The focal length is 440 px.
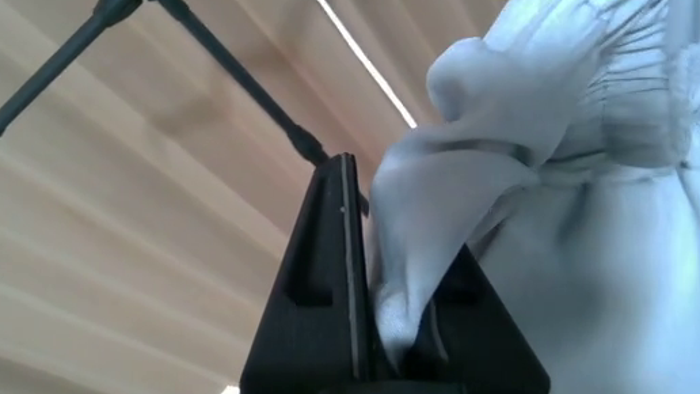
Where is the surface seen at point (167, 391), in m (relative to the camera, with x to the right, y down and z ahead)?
(-0.615, 0.658, 1.480)

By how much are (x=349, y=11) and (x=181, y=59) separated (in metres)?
0.325

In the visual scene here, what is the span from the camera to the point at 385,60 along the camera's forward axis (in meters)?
0.893

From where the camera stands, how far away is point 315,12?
2.660ft

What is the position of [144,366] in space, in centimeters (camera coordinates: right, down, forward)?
(-63.6, 52.5, 135.7)

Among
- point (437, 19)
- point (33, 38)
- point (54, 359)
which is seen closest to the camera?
point (33, 38)

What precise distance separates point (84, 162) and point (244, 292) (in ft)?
1.805

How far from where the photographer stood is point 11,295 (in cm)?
106.5

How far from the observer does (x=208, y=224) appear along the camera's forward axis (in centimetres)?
108.1

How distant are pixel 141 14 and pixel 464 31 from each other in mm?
612

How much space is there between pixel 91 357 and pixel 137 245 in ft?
1.651

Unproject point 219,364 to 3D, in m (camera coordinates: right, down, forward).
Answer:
(-0.427, 0.548, 1.441)

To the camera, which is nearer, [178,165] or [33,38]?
[33,38]

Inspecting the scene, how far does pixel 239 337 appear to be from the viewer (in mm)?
1374

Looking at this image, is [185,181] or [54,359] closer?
[185,181]

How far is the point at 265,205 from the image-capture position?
3.485 ft

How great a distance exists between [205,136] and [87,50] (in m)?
0.261

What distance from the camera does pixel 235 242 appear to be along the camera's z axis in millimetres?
1146

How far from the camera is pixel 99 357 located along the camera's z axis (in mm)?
1290

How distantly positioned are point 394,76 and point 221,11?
1.177 feet

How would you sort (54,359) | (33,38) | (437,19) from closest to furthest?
1. (33,38)
2. (437,19)
3. (54,359)

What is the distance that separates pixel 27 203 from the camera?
3.002 ft

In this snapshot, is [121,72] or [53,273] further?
[53,273]
